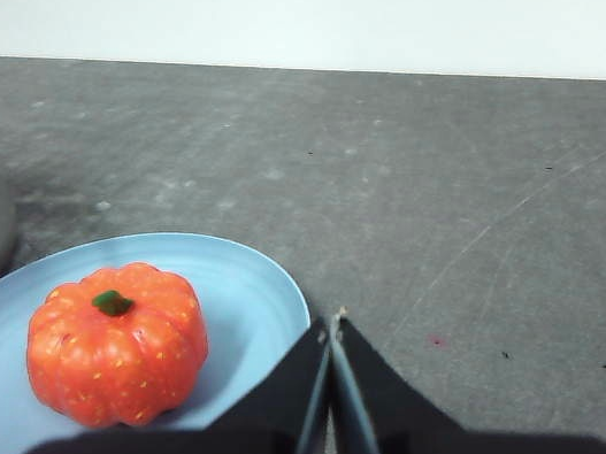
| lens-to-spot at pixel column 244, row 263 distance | 13.1 inches. |
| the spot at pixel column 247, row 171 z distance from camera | 19.1 inches. |
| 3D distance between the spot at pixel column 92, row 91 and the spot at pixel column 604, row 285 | 25.1 inches. |
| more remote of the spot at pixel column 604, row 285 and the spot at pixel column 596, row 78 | The spot at pixel column 596, row 78. |
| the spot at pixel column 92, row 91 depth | 27.5 inches. |
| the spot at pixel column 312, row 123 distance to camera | 22.8 inches. |
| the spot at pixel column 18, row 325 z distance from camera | 12.3 inches. |
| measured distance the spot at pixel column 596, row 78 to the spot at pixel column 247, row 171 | 19.7 inches. |
